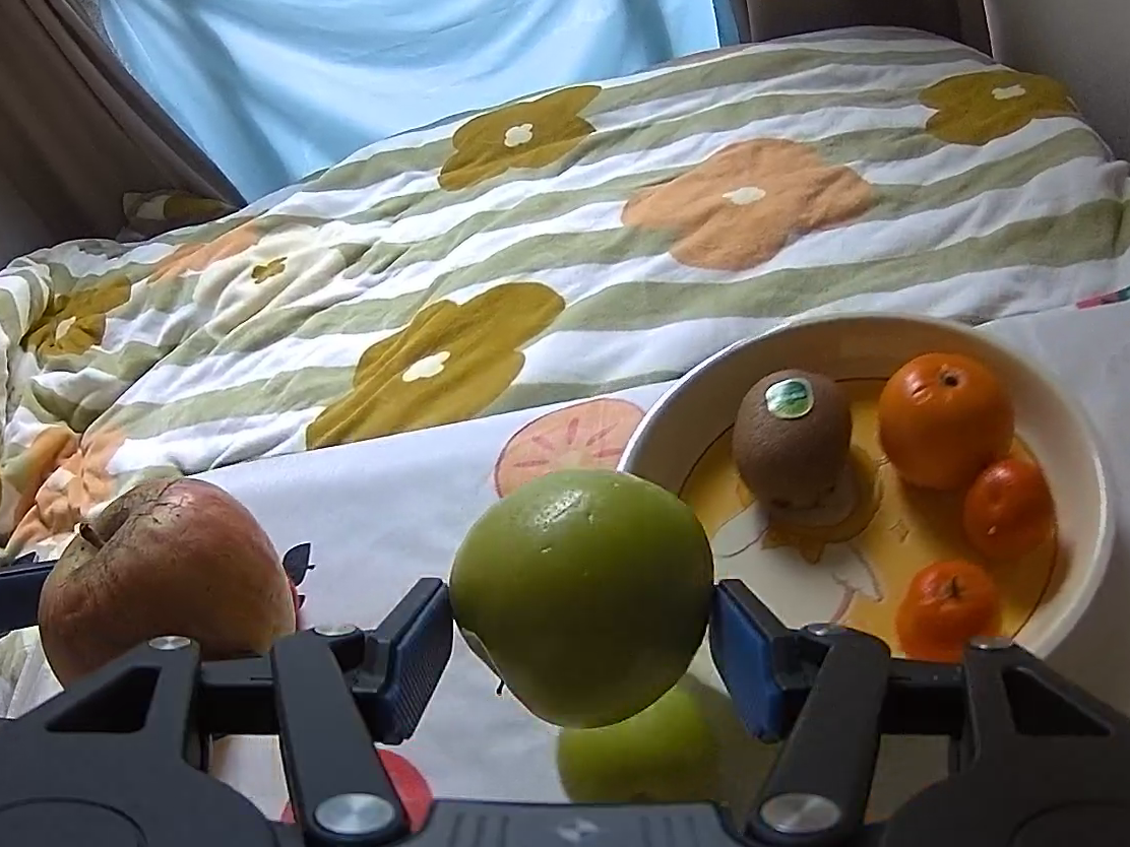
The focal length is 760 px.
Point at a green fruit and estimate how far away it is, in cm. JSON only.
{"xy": [583, 581], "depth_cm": 12.8}
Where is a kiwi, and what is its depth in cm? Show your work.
Position in the image: (793, 430)
Edge pixels: (782, 508), (800, 370)
Span in pixels = √((800 − 782)² + (508 − 370)²) = 139 px
Actual span ≈ 5.7 cm
Depth = focal length × actual span ÷ span in pixels = 760 × 5.7 ÷ 139 = 31.2 cm
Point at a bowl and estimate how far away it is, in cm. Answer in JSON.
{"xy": [843, 581], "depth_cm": 27.1}
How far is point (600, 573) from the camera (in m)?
0.13
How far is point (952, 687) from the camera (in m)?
0.08
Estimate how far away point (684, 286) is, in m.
0.75
